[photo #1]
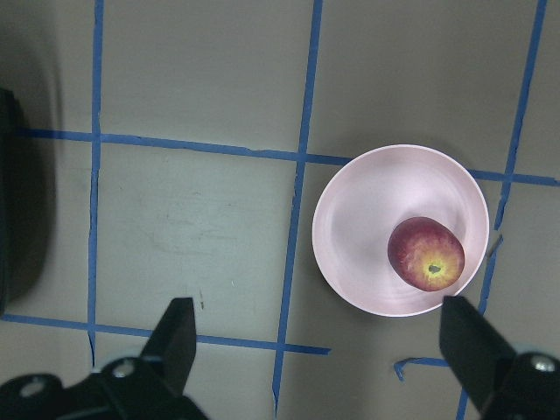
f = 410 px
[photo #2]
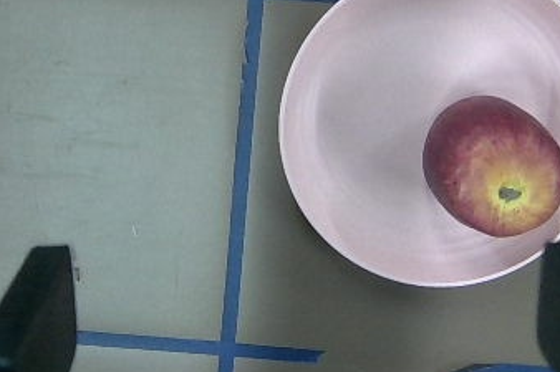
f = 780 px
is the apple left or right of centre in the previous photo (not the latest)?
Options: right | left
right
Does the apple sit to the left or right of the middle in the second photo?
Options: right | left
right
